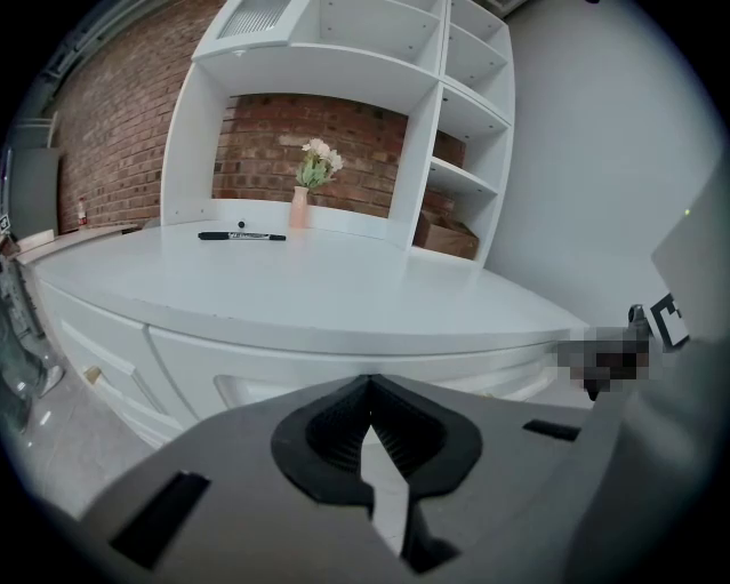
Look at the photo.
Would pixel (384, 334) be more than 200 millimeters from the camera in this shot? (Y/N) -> N
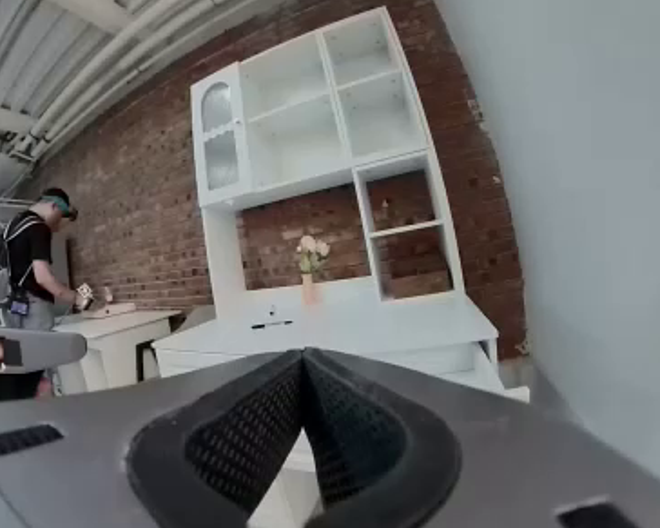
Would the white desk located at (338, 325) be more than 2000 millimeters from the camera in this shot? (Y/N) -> N
